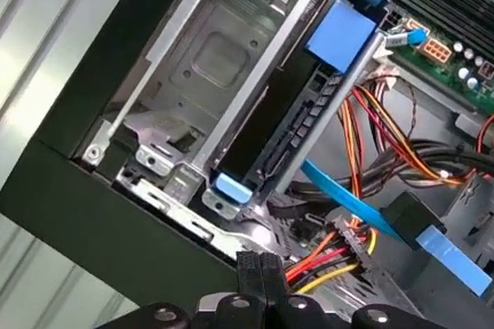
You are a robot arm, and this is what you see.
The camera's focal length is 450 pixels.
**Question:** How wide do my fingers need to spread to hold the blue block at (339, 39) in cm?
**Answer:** 2.1

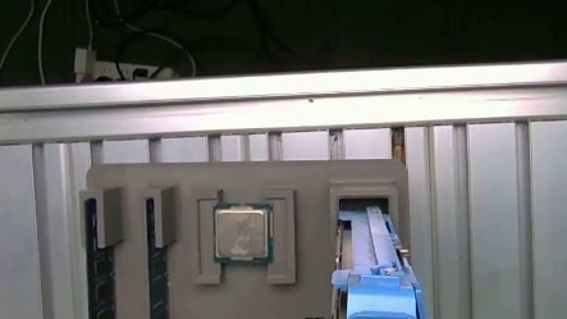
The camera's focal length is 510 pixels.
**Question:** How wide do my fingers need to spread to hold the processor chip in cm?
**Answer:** 3.3

